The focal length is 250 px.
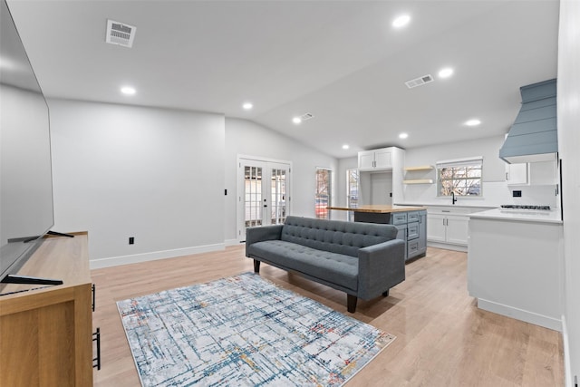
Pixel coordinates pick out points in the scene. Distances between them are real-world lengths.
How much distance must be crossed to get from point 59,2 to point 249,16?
5.13 feet

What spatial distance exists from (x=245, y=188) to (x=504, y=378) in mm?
5063

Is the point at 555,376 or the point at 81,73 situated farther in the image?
the point at 81,73

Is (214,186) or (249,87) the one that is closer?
(249,87)

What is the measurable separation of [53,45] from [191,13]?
5.07 ft

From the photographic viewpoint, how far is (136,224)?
425 centimetres

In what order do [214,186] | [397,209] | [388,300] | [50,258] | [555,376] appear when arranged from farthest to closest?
[214,186], [397,209], [388,300], [555,376], [50,258]

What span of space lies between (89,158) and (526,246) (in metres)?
5.68

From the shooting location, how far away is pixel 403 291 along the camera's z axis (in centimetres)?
300

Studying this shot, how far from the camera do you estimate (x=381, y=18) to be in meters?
2.60

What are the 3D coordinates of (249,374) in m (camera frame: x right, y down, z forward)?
(-0.26, 1.17, 1.61)

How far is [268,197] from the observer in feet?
20.6

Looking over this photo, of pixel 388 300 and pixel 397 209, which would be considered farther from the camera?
pixel 397 209

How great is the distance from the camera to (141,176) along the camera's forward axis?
431cm

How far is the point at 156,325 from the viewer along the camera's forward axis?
2.19 meters

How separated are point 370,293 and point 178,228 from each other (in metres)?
3.64

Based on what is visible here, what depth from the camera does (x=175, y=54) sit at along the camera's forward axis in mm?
2920

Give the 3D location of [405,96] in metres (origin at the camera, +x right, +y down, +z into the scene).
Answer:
(1.95, -1.64, 4.20)

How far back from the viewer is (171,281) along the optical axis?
331 cm

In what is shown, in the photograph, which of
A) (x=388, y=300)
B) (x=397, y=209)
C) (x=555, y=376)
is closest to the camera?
(x=555, y=376)

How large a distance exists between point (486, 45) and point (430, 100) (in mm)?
1265

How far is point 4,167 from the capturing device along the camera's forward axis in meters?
0.91

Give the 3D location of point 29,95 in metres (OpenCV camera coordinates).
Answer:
(-1.37, -0.51, 1.31)
